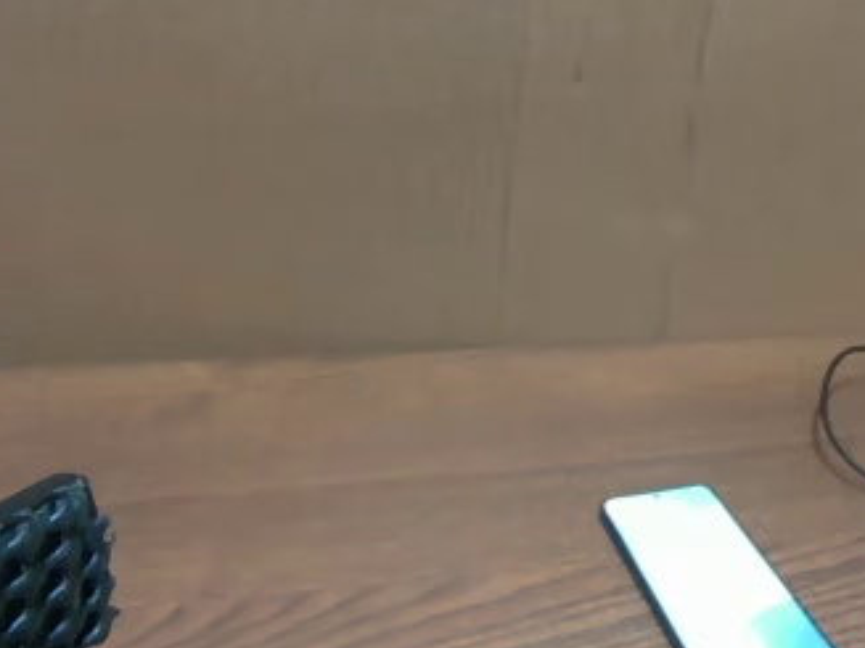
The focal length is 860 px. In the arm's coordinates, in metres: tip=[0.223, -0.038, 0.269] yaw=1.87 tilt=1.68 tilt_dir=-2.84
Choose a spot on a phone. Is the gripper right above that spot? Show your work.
Phone: pixel (749, 641)
Where the gripper would land: below the picture
Error right in the picture ≈ 0.140 m
Error up in the picture ≈ 0.255 m
Picture right, in the arm's axes = (cos(yaw), sin(yaw)) = (cos(1.87), sin(1.87)) = (-0.295, 0.956)
Picture up, in the arm's axes = (-sin(yaw), cos(yaw)) = (-0.956, -0.295)
Move = error right × picture right + error up × picture up = 0.140 × (-0.295, 0.956) + 0.255 × (-0.956, -0.295) = (-0.285, 0.059) m
New position = tip + move = (0.223, -0.038) + (-0.285, 0.059) = (-0.062, 0.021) m
Length of the move = √((-0.285)² + 0.059²) = 0.291 m
Lined up (within 0.02 m)? 0.291 ≥ 0.02, so no
